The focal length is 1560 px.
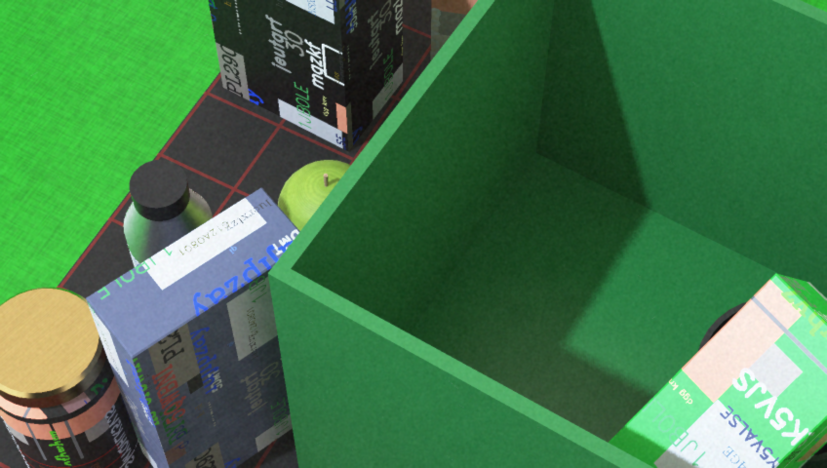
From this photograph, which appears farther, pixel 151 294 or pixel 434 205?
pixel 434 205

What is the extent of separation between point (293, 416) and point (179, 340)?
0.10 meters

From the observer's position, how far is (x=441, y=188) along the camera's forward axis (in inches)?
32.25

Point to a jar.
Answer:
(60,384)

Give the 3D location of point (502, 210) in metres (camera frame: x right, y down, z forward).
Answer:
(0.054, -0.014, 0.945)

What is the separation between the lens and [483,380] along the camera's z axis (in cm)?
64.5

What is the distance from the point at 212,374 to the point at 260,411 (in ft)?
0.24

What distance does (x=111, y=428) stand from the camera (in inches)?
31.86

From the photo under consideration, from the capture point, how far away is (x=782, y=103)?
804 mm

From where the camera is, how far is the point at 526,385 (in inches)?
34.78

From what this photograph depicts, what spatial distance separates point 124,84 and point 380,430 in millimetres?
1274

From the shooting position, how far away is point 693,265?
3.033 feet

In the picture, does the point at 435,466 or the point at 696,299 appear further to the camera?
the point at 696,299

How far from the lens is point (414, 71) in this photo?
1003 mm

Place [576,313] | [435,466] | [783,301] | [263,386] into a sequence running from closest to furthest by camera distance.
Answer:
[783,301], [435,466], [263,386], [576,313]

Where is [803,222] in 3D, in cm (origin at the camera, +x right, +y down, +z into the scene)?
(21.8, -0.6, 87.1)

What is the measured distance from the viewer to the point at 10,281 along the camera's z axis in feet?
5.87

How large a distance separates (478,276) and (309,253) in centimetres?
25.1
